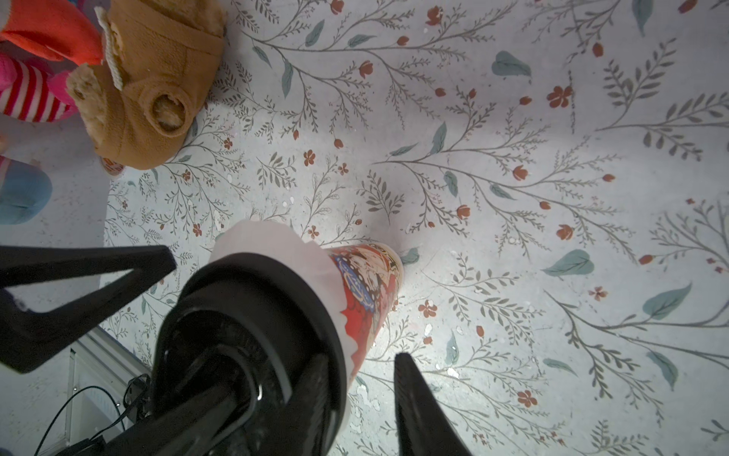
Q: In this wrist-cam shot, is the brown plush on the left or the right side of the fingers?
A: left
Q: Depth of the brown plush from the viewer?
A: 10.5 inches
